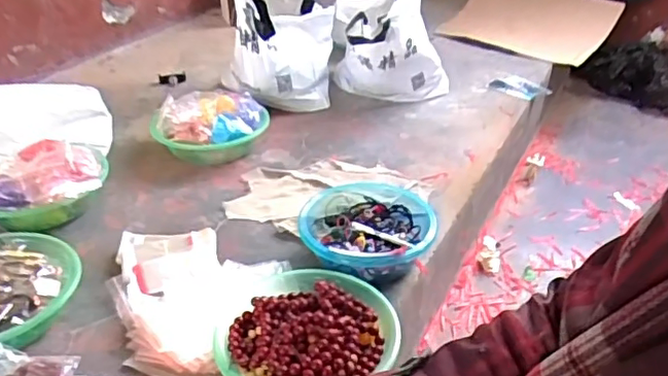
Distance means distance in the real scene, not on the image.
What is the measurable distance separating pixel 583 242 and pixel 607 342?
1198 millimetres

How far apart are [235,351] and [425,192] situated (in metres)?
0.567

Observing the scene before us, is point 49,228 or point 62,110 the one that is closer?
point 49,228

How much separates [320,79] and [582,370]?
1373 millimetres

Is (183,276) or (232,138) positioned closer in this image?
(183,276)

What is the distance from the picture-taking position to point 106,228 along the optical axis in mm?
1075

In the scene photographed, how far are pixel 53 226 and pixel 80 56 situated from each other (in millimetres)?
921

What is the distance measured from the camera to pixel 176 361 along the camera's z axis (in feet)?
2.637

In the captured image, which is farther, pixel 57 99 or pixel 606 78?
pixel 606 78

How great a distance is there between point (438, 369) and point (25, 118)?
1.261 metres

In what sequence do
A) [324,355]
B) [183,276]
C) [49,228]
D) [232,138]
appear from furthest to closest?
[232,138] > [49,228] > [183,276] > [324,355]

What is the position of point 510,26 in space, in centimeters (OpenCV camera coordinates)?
(58.5, -53.2, 196.5)

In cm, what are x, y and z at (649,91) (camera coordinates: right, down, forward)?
(103.5, -31.6, 189.8)

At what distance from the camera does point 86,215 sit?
1.071 m

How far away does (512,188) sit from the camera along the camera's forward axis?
1.547 meters

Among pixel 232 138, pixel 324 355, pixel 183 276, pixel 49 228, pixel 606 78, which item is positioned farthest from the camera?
pixel 606 78

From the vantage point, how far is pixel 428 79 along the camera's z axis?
5.037 feet

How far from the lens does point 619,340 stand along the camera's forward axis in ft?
0.776

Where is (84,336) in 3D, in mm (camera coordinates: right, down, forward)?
(-354, 214, 867)

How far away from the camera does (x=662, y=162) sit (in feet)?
5.574

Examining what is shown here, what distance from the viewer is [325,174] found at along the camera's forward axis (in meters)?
1.238

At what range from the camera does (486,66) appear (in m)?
1.775

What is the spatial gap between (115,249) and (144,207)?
0.130 meters
